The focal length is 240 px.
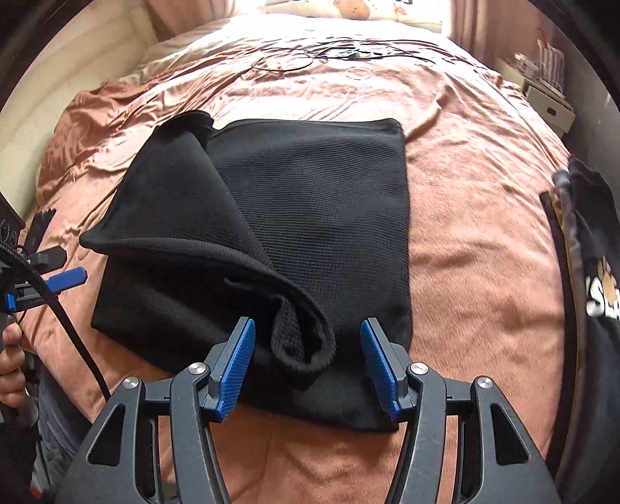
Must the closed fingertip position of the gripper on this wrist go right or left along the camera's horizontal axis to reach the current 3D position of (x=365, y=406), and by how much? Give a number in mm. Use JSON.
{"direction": "right", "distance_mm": 37}

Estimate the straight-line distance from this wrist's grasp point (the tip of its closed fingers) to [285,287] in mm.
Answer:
28

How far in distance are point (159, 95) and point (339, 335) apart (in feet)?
2.50

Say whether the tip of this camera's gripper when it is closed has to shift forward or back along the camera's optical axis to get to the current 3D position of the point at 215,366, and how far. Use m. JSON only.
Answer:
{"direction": "back", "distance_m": 0.050}

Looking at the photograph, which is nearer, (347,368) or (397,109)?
(347,368)

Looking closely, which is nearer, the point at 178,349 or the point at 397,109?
the point at 178,349

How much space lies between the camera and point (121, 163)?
0.38 metres

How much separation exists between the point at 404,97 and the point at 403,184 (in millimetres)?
220

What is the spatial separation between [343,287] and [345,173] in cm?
9.8

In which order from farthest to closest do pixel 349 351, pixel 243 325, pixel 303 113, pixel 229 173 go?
pixel 303 113
pixel 229 173
pixel 349 351
pixel 243 325

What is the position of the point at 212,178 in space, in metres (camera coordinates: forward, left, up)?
(0.194, 0.086, 0.077)

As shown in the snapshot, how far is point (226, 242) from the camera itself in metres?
0.17

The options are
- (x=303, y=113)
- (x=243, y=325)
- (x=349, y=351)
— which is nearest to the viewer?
(x=243, y=325)

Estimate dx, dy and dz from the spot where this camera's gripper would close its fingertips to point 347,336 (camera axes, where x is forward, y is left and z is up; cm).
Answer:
(2.3, -2.4, -1.1)

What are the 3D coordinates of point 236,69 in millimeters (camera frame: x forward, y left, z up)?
(422, 174, 471)

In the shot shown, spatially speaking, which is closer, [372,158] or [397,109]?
[372,158]

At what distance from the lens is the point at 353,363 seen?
152mm

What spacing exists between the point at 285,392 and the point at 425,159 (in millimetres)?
267

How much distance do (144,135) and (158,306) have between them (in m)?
0.51

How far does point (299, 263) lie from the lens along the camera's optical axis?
0.549 ft

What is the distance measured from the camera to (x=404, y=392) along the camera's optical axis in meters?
0.07

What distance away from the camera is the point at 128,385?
0.192ft

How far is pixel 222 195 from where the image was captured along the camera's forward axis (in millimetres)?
185

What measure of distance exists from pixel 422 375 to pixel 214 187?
0.648 ft

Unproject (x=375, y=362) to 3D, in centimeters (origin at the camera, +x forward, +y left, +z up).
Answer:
(9.4, -2.8, -4.1)

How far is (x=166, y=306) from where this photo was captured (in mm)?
161

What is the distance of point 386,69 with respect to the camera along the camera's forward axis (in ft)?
1.06
